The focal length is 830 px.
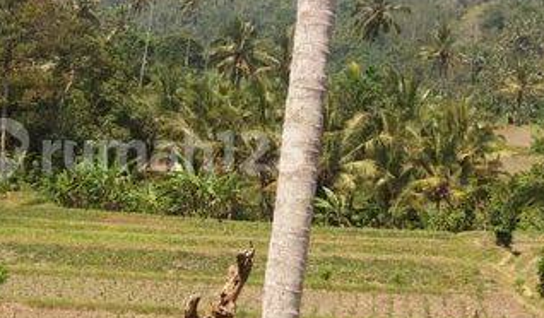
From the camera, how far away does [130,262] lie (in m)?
17.7

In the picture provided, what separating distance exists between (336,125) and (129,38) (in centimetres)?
2563

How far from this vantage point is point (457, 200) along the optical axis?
2713 cm

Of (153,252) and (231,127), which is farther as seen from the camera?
(231,127)

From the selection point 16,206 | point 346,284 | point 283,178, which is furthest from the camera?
point 16,206

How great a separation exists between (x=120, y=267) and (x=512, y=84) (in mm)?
49961

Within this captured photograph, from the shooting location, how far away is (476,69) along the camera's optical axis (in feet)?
258

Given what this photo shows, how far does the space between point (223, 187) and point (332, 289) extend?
10637mm

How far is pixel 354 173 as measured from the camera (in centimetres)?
2657

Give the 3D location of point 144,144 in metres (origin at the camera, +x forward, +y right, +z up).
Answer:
(31.99, -4.93, 0.56)

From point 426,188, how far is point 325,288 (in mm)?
11652

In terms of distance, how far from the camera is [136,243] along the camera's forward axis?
19.8m

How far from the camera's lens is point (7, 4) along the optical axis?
85.8 ft

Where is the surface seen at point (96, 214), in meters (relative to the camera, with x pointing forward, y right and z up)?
(25.10, -5.35, -1.71)

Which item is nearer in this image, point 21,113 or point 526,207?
point 526,207

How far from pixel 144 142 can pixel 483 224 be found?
12857 mm

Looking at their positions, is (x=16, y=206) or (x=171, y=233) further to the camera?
(x=16, y=206)

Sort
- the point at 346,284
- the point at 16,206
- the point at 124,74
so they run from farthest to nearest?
the point at 124,74 > the point at 16,206 > the point at 346,284

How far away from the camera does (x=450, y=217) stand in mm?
26236

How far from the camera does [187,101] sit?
30.3m

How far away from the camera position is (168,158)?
101ft

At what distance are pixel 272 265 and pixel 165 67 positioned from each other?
4373 cm

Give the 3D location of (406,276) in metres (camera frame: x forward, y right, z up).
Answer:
(18.12, 2.75, -2.45)
